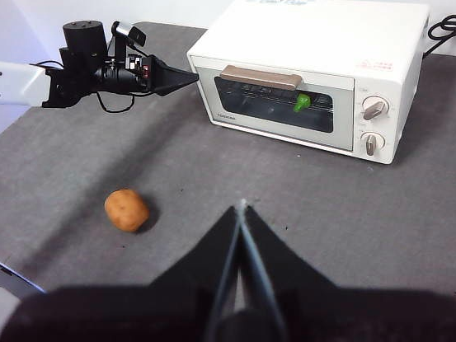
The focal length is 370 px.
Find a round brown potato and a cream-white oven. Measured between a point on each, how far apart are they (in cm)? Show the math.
Round brown potato: pixel (126, 208), depth ~ 62.7 cm
Cream-white oven: pixel (326, 25), depth ~ 62.6 cm
Offset in the image plane ~ 45.7 cm
Depth offset = 62.7 - 62.6 = 0.1 cm
Distance = sqrt(offset in the image plane**2 + depth offset**2) = sqrt(45.7**2 + 0.1**2) = 45.7 cm
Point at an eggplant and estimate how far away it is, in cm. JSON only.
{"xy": [301, 102], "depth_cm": 61.6}
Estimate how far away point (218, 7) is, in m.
1.034
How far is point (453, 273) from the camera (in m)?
0.517
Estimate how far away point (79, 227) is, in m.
0.685
